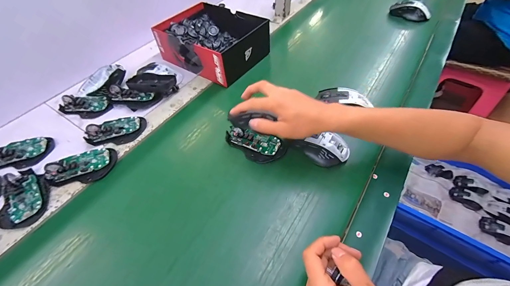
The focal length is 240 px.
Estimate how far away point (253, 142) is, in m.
0.438
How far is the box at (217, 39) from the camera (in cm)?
62.9
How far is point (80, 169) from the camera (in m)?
0.415
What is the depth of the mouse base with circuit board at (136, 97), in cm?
53.8
